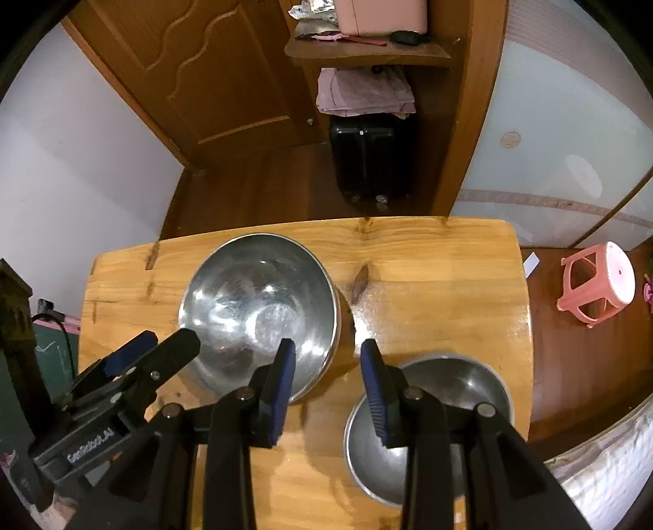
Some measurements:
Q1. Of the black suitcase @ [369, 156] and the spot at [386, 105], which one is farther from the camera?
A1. black suitcase @ [369, 156]

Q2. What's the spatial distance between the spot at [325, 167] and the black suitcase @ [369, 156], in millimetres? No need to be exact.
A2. 448

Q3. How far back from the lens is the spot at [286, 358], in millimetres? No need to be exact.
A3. 101

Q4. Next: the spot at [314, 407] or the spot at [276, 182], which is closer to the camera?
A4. spot at [314, 407]

